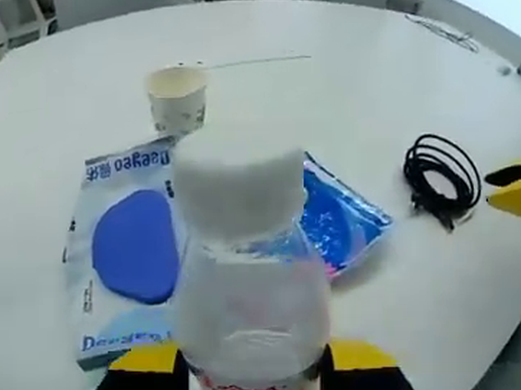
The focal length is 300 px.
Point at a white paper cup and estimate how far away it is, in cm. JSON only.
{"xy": [177, 89], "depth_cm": 27.7}
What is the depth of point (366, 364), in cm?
8.2
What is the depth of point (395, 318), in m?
0.220
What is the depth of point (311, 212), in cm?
26.9
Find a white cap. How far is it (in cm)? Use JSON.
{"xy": [238, 176], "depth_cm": 5.7}
